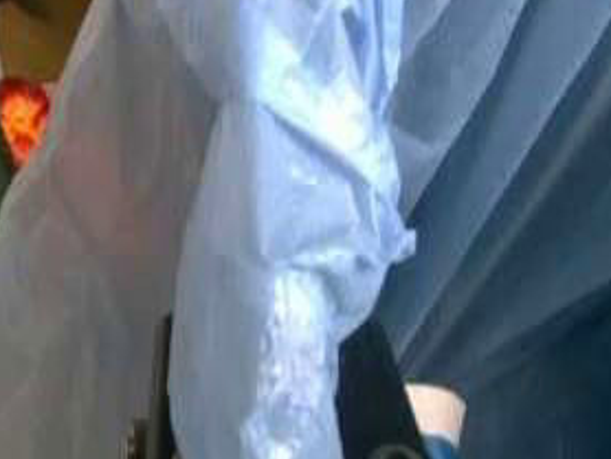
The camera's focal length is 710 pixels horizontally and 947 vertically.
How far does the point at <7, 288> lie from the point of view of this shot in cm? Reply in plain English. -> It's about 14.9 cm away.
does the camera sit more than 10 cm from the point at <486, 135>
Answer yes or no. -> Yes.
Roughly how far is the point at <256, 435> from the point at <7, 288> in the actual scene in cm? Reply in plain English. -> Close to 8.7 cm.
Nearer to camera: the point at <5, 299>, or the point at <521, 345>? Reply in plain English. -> Should be the point at <5, 299>.
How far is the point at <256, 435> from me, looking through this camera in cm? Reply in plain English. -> Maybe 8.6 cm.
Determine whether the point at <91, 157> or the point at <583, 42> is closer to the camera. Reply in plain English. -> I'd say the point at <91, 157>.
